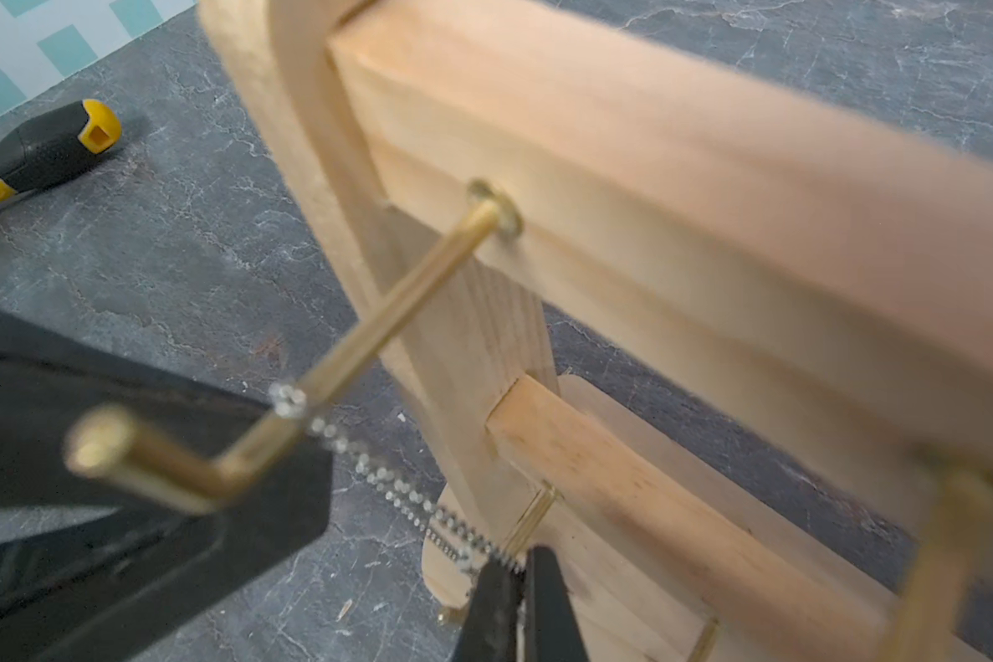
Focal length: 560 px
- offset from gripper axis to the yellow-and-black screwdriver: Left: 0.270m, then up: 0.008m
- the yellow-and-black screwdriver depth: 0.320m
